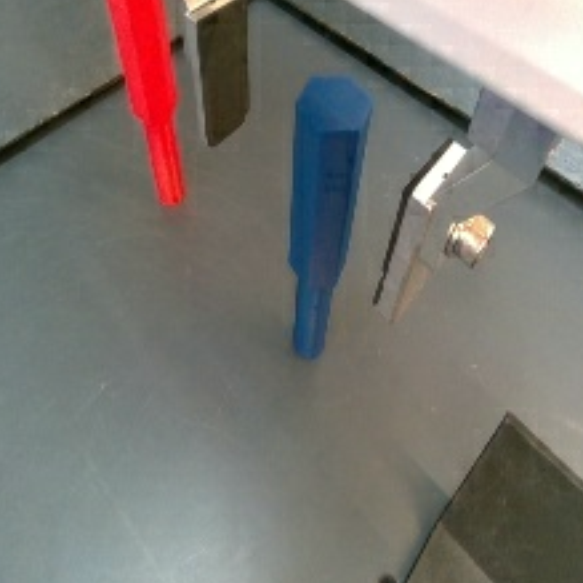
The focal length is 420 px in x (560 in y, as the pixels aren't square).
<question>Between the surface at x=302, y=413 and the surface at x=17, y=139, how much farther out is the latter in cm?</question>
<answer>6.2 cm</answer>
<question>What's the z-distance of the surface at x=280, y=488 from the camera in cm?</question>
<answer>16.9 cm</answer>
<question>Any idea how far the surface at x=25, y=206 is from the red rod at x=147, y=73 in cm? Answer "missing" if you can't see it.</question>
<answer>10.8 cm</answer>
